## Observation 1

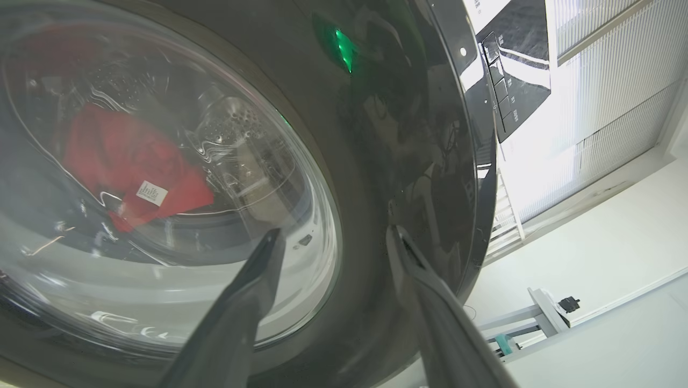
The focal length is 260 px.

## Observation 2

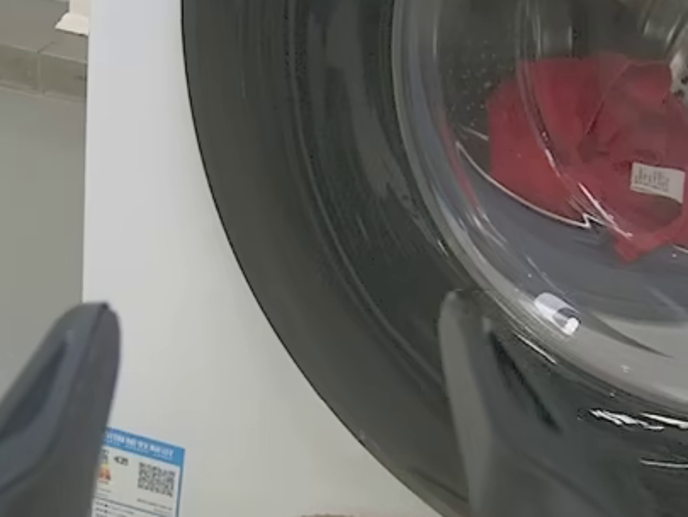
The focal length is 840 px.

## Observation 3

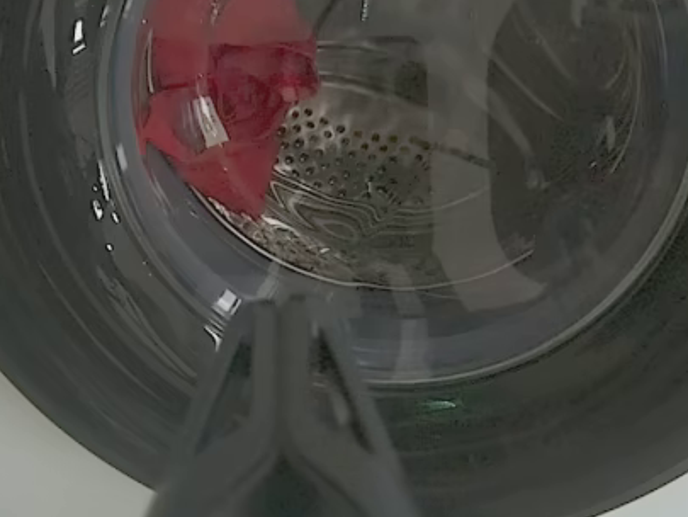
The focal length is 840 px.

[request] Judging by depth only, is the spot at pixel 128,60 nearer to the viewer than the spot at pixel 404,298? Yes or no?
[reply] yes
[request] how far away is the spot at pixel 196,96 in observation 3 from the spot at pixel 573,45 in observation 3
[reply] 20.8 cm
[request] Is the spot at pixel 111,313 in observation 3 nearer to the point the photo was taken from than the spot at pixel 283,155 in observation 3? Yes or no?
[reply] yes
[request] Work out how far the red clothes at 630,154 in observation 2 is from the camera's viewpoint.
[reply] 47.8 cm
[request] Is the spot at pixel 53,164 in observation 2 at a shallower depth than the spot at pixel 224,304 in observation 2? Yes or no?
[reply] no
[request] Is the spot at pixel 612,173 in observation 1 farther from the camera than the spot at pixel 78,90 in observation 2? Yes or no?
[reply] yes
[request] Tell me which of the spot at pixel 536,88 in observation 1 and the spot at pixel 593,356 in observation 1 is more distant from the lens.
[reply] the spot at pixel 593,356 in observation 1
